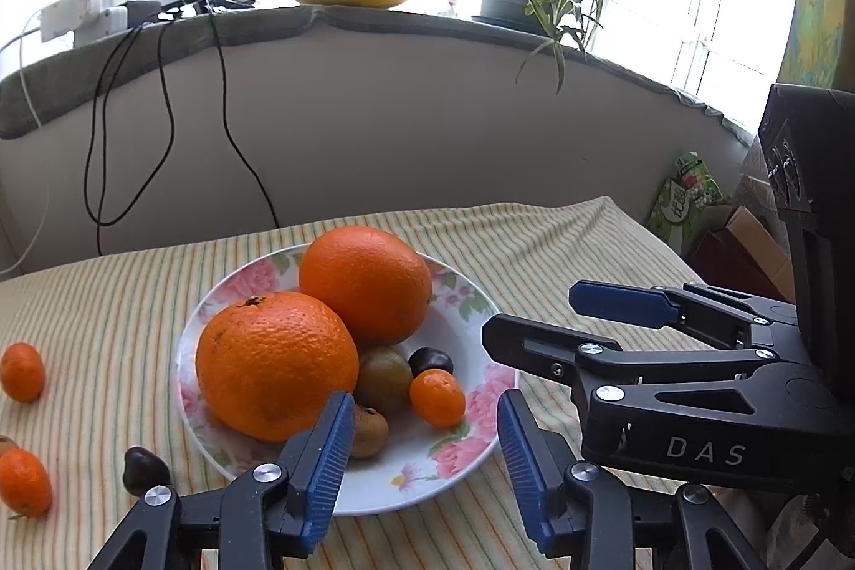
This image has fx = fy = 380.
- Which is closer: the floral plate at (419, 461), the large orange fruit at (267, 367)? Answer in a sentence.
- The large orange fruit is closer to the camera.
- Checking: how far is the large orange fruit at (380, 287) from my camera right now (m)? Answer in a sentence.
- It's roughly 0.184 m from the lens.
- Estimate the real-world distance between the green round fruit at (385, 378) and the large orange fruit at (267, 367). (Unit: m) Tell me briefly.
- About 0.062 m apart.
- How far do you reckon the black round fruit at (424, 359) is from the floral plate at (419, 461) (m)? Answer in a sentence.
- It's about 0.055 m.
